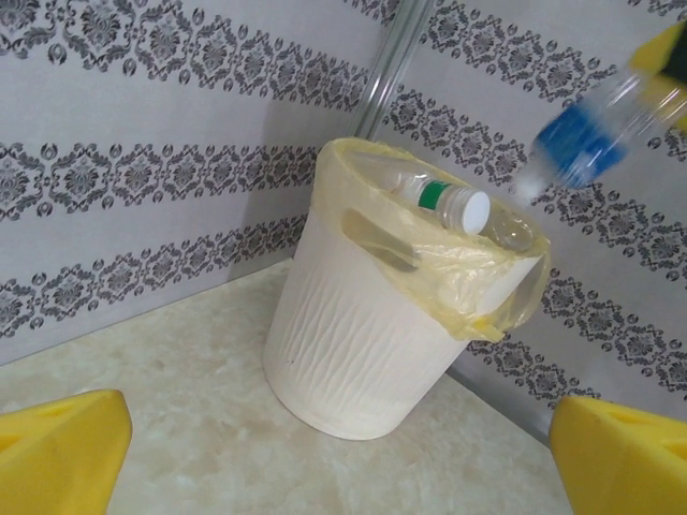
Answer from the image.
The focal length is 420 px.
Would an arrow drawn from the gripper pointing toward the blue-labelled bottle located at x=588, y=136 aim to the left or right? -> Right.
For someone facing the lens head-on, which arm, left or right, could reach the blue-labelled bottle located at x=588, y=136 without crossing their body? -> Left.
